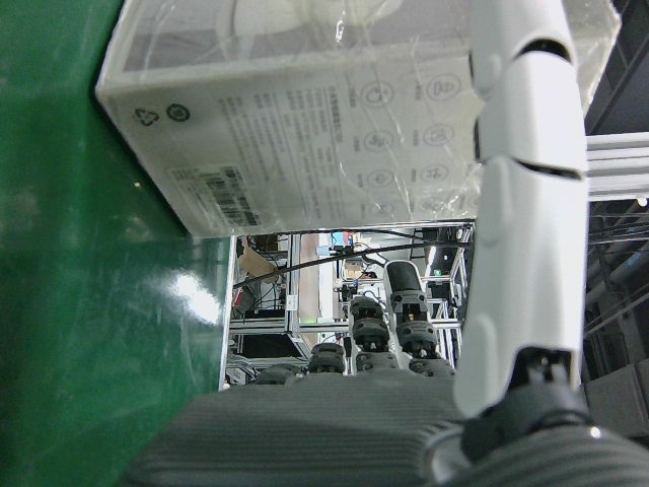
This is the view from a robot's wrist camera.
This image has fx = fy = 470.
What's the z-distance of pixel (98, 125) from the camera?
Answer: 15.3 centimeters.
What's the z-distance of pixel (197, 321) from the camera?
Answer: 24.2 centimeters.
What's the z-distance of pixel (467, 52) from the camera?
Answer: 12.7 centimeters.
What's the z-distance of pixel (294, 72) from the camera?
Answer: 13.6 centimeters.
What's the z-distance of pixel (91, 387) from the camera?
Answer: 14.7 centimeters.
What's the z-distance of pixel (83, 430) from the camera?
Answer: 14.2 centimeters.
